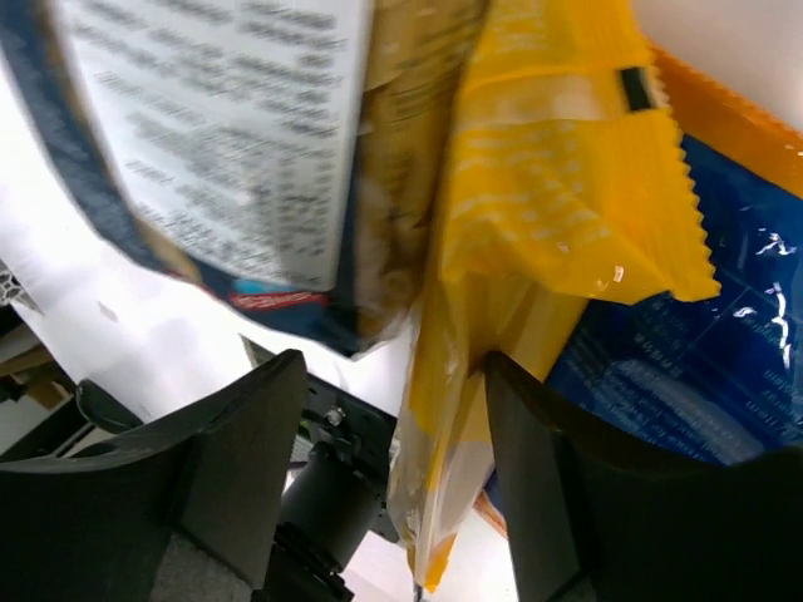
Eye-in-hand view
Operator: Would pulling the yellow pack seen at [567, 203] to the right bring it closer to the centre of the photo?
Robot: No.
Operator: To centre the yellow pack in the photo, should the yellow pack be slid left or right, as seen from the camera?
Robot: Left.
